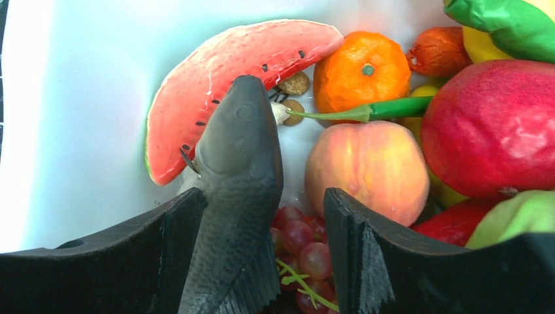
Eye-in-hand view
Prompt: Find the depth of point 224,269. Measure in millimetres.
Response: 136 mm

Prompt: Check whether the distance from the camera to point 321,97 is below 90 mm.
Response: Nope

Prompt: quick q: point 330,218 under 200 mm from the cam?
Response: Yep

Prompt: Is point 139,301 nearer the camera than point 12,165, or is it the reverse?
Response: Point 139,301

Prompt: If I drew a straight line from point 139,301 to point 330,218, how long would it be (millimetres)?
Response: 83 mm

Prompt: Camera-to-point 34,107 range (millimetres)?
Response: 112 mm

